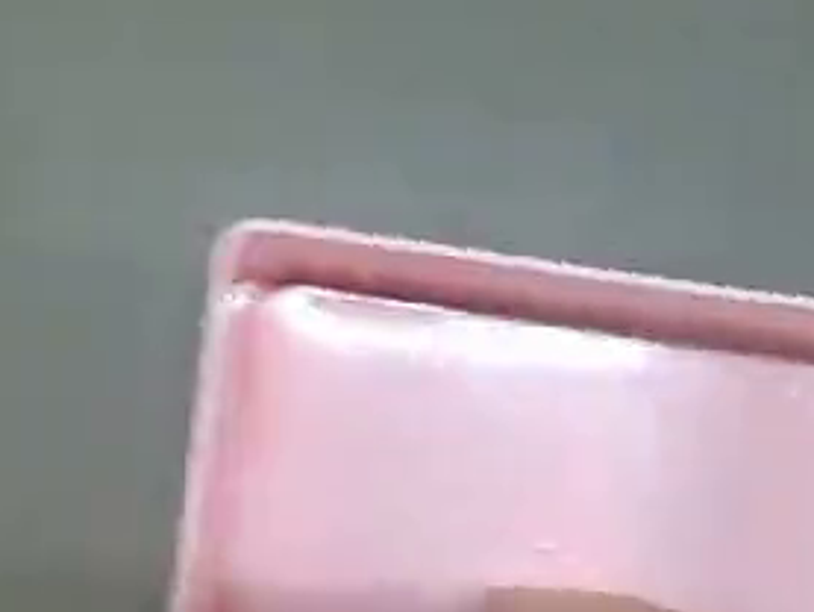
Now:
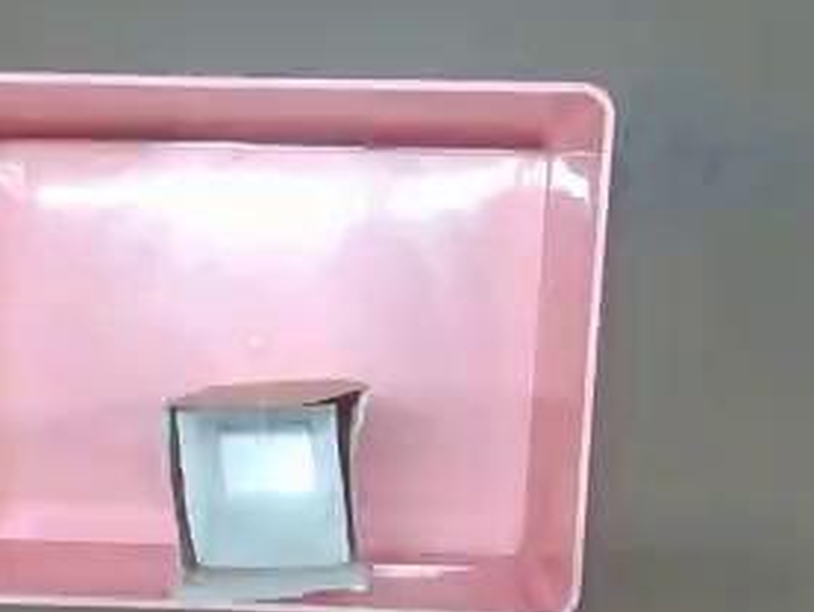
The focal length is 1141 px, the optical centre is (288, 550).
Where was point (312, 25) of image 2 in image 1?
[665, 212]
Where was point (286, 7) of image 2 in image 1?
[639, 190]
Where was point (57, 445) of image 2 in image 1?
out of view
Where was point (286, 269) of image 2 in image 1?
[597, 469]
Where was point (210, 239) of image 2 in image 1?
[516, 426]
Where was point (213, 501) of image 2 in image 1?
out of view
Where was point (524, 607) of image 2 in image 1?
out of view
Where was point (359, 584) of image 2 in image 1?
out of view
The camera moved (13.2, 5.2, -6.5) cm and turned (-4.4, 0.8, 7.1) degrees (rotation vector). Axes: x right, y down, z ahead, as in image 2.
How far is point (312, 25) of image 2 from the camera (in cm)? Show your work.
Match in image 1: (665, 212)
Lens distortion: small
Corrected for the turn = (665, 212) rotated by (4.4, -0.8, -7.1) degrees = (607, 72)
Parallax in x = 607 - 312 = 295 px
Pixels from centre = 607 - 288 = 319 px
Depth = (focal length · move right - pixels from centre · move ahead) / parallax = (1141 · 13.2 - 319 · (-6.5)) / 295 = (15061.2 - (-2073.5)) / 295 = 17134.7 / 295 = 58.1 cm
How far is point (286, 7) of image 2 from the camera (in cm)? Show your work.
Match in image 1: (639, 190)
Lens distortion: small
Corrected for the turn = (639, 190) rotated by (4.4, -0.8, -7.1) degrees = (578, 52)
Parallax in x = 578 - 286 = 292 px
Pixels from centre = 578 - 288 = 290 px
Depth = (focal length · move right - pixels from centre · move ahead) / parallax = (1141 · 13.2 - 290 · (-6.5)) / 292 = (15061.2 - (-1885)) / 292 = 16946.2 / 292 = 58.0 cm
